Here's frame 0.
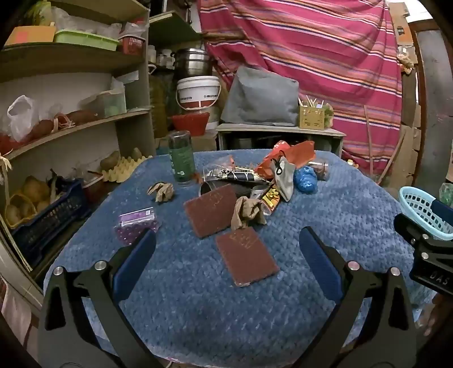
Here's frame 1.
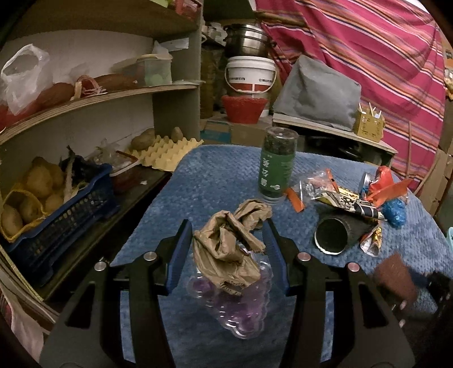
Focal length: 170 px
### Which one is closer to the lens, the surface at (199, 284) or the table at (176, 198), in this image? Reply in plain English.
When the surface at (199, 284) and the table at (176, 198) are compared by distance to the camera, the closer is the surface at (199, 284).

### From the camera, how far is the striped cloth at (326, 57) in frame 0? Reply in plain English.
The range from the camera to the striped cloth at (326, 57) in frame 0 is 95.8 cm.

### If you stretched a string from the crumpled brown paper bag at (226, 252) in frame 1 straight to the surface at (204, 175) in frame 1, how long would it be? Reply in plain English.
The real-world distance between the crumpled brown paper bag at (226, 252) in frame 1 and the surface at (204, 175) in frame 1 is approximately 28.7 cm.

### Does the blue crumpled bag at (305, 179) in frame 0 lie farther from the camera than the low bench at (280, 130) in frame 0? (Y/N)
N

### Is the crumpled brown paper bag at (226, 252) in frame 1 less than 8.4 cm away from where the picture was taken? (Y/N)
N

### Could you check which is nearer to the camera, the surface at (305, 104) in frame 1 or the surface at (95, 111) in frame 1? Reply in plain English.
Between the surface at (95, 111) in frame 1 and the surface at (305, 104) in frame 1, the nearer to the camera turns out to be the surface at (95, 111) in frame 1.

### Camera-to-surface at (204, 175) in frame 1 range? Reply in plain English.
Seen from the camera, the surface at (204, 175) in frame 1 lies at a depth of 38.4 cm.

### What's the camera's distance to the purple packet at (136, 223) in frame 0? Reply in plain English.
The camera's distance to the purple packet at (136, 223) in frame 0 comes out to 27.8 cm.

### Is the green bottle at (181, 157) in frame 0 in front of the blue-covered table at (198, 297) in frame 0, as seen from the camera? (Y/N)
N

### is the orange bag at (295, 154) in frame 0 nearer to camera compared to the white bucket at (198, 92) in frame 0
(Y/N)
Y

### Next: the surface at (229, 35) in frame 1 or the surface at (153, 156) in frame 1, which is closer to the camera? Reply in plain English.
Of the two, the surface at (229, 35) in frame 1 and the surface at (153, 156) in frame 1, the one nearest the camera is the surface at (153, 156) in frame 1.

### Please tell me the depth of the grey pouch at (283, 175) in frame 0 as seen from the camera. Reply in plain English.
The camera is separated from the grey pouch at (283, 175) in frame 0 by 32.4 cm.

